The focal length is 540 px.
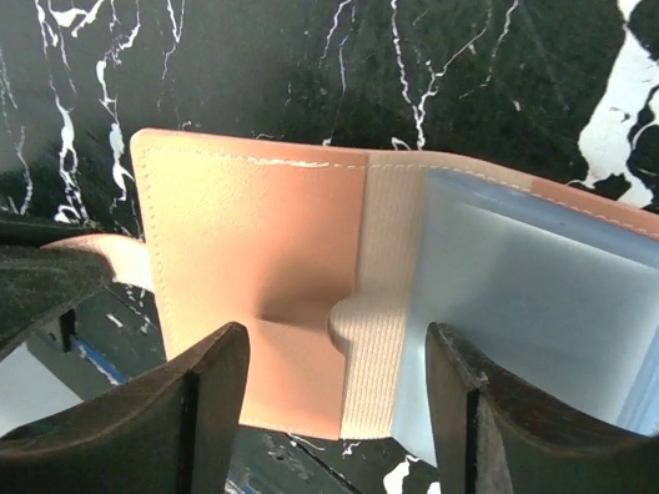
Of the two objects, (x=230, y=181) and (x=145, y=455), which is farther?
(x=230, y=181)

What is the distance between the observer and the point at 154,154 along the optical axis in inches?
5.45

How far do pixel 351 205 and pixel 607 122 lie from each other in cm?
6.2

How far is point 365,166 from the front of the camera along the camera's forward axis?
0.135 metres

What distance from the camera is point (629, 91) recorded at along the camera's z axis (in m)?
0.108

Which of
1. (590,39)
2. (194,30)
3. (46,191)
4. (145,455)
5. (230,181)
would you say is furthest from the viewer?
(46,191)

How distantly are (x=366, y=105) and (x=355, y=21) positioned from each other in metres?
0.021

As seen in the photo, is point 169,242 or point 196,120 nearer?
point 169,242

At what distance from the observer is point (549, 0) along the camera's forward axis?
0.363ft

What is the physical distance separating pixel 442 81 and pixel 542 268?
5.1cm

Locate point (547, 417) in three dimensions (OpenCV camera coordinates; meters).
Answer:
(0.032, 0.025, 0.076)

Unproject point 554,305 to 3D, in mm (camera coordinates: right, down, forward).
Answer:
(54, 14, 125)

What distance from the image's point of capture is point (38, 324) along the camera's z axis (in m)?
0.170

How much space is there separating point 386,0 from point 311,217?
2.21 inches

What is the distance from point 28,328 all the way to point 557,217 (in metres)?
0.154

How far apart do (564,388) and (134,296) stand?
0.205 metres

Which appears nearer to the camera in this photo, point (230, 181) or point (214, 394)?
point (214, 394)

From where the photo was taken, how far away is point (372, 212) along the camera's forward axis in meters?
0.140

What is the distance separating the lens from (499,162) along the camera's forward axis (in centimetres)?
13.1

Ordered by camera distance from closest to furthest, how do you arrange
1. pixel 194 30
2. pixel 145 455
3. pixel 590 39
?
pixel 145 455 < pixel 590 39 < pixel 194 30

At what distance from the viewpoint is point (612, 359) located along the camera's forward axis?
0.122m

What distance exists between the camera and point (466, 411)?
0.289 feet

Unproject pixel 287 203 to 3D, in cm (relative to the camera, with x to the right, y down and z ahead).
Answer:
(-1.1, -1.1, 14.1)
